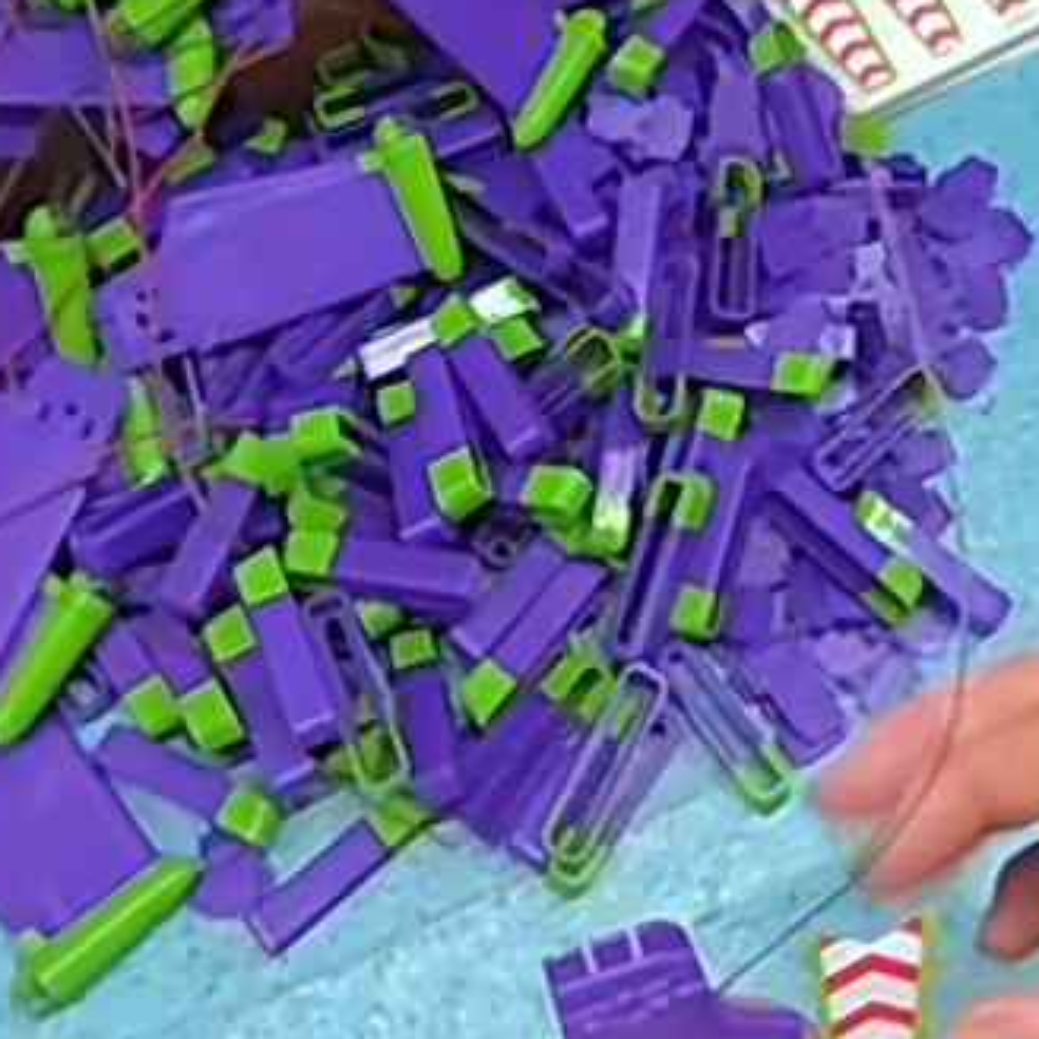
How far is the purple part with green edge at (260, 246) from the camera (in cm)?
44.3
